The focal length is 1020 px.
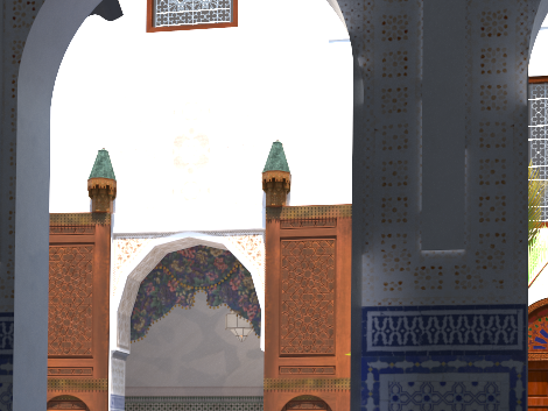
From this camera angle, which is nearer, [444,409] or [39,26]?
[444,409]

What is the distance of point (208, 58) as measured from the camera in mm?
7276

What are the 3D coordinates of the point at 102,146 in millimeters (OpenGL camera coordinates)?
(-1174, 386, -7302)

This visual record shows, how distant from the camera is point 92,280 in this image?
23.0ft

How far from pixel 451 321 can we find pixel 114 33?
19.3 ft

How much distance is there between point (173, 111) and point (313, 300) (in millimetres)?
1645

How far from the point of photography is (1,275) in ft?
7.07

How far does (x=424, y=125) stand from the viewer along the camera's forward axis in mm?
2029

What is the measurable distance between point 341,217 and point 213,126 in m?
1.10

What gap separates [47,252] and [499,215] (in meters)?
0.91

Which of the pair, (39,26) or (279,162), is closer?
(39,26)

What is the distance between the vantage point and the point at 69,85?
24.5ft

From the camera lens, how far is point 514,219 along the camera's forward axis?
6.42 feet

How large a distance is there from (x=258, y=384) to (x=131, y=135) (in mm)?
2802

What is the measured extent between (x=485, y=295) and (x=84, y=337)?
17.5ft

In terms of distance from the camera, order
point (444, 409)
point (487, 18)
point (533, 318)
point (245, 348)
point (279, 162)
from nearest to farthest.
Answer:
point (444, 409)
point (487, 18)
point (533, 318)
point (279, 162)
point (245, 348)

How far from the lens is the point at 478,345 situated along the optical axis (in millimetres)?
1912

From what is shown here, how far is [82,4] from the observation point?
86.7 inches

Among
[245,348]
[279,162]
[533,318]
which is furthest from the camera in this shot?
[245,348]

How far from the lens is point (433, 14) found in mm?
2076

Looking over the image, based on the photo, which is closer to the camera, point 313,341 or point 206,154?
point 313,341

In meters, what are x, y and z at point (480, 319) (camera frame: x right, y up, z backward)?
(0.39, -0.21, -1.92)

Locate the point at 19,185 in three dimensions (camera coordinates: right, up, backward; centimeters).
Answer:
(-49, 3, -204)
